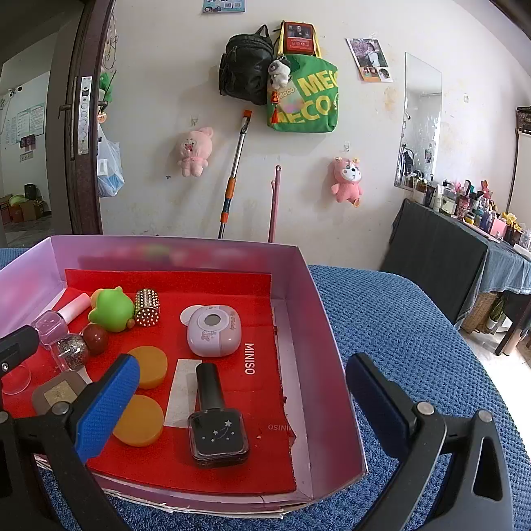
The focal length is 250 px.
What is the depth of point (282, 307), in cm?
26.3
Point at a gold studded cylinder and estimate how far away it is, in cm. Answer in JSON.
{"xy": [146, 301], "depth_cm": 22.7}
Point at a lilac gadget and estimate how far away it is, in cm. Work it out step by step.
Location: (215, 327)
Opposite edges: (187, 332), (241, 330)
Size in the image = √((241 − 187)² + (332 − 330)²) = 54 px
True size ≈ 4.5 cm
Depth = focal length × true size ÷ size in the image = 250 × 4.5 ÷ 54 = 20.8 cm
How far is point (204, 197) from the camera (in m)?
1.206
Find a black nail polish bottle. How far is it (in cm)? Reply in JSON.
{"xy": [217, 430], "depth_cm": 12.9}
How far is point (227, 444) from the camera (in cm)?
12.1
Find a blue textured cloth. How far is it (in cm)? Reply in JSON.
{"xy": [380, 316], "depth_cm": 27.2}
